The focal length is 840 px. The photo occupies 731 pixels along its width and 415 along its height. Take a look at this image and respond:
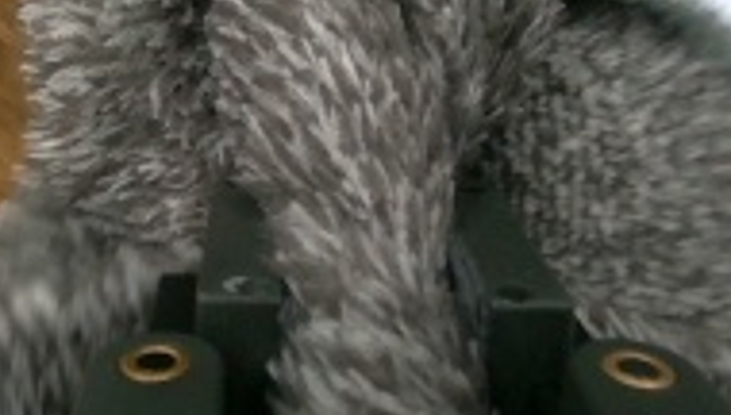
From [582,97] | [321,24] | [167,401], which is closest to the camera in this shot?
[167,401]

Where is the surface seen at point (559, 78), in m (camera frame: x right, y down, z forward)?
(0.024, -0.017, 0.111)

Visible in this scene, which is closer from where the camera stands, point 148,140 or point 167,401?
point 167,401

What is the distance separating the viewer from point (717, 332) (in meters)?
0.106

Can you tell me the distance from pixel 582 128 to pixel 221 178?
0.047 m

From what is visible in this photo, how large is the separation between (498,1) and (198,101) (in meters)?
0.035

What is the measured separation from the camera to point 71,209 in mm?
97

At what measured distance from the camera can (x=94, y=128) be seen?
3.66 inches

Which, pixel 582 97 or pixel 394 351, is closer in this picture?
pixel 394 351

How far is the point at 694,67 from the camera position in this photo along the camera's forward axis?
4.22 inches

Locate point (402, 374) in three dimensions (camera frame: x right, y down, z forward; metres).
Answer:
(0.003, 0.015, 0.075)

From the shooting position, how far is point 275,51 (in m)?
0.086

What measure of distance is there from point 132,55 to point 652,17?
6.3 cm

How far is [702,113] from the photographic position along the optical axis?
4.25 inches

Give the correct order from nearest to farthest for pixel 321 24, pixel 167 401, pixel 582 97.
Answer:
pixel 167 401 → pixel 321 24 → pixel 582 97

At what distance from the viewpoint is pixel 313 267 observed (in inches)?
3.13

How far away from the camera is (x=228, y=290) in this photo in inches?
3.02

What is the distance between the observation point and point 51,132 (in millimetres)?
94

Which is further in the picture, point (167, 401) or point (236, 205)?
point (236, 205)

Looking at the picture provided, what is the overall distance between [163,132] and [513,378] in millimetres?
46

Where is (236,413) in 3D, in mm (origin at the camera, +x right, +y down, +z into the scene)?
(-12, 19, 77)
